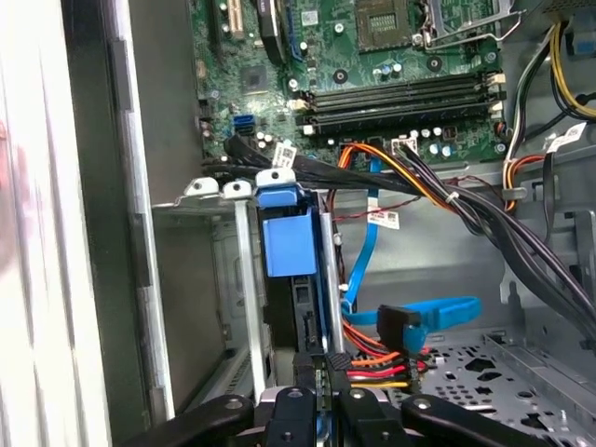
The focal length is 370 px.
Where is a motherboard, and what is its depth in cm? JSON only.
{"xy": [313, 74], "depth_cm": 30.5}
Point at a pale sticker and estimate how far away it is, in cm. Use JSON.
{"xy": [309, 16], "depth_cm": 30.5}
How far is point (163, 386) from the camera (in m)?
0.16
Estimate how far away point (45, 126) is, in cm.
35.1
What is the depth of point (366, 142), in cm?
29.6
